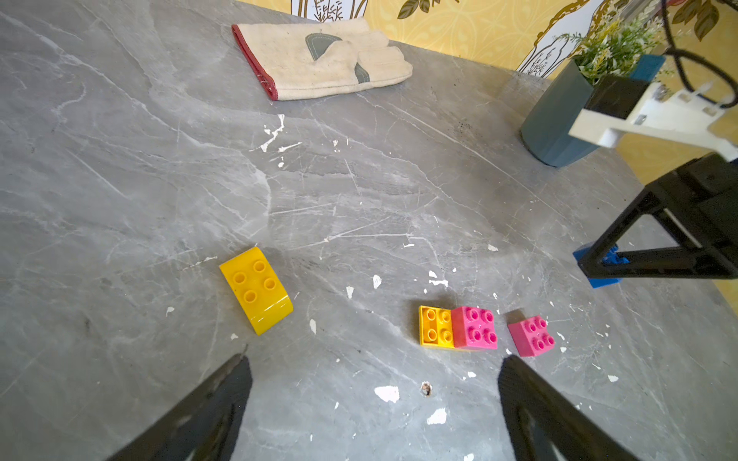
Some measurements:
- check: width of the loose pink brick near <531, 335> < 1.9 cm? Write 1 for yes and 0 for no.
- 0
